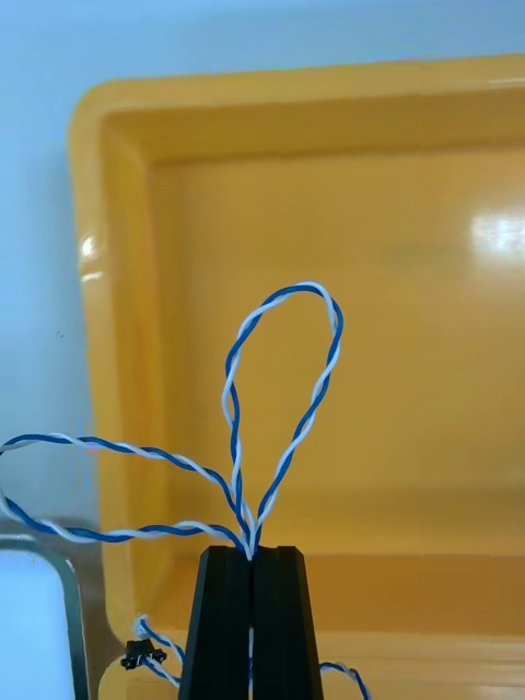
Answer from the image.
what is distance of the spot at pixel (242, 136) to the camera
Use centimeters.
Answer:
24.4 cm.
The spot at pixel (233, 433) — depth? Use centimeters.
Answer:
29.0 cm.
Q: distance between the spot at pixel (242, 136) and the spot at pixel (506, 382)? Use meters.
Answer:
0.224 m.
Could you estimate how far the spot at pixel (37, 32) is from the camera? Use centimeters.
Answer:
27.3 cm.
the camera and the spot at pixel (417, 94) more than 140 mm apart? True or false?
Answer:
True.
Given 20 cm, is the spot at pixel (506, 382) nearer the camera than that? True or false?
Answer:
False.
